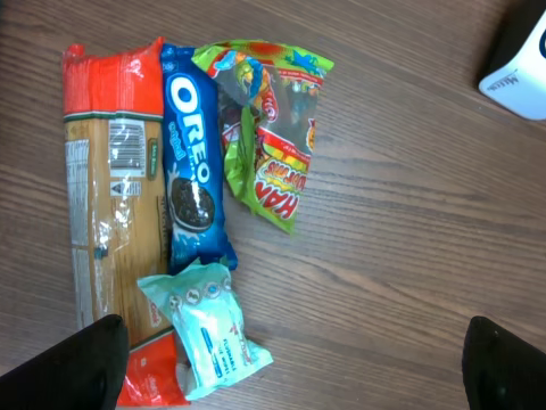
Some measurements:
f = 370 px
Find the depth of point (159, 351).
0.311m

I'm wondering how far point (503, 29) is from point (330, 345).
0.387m

Checking: how far is point (503, 29) from my camera right now?
0.390m

